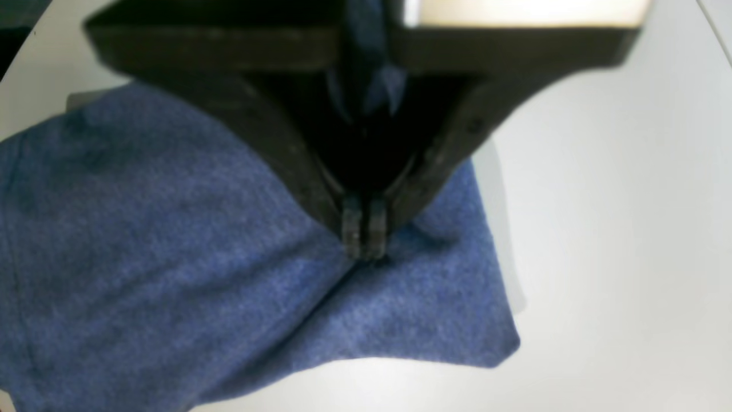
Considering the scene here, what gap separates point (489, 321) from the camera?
5.04 inches

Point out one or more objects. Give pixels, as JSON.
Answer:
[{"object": "heathered navy-blue cloth t-shirt", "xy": [172, 258]}]

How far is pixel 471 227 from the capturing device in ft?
0.42
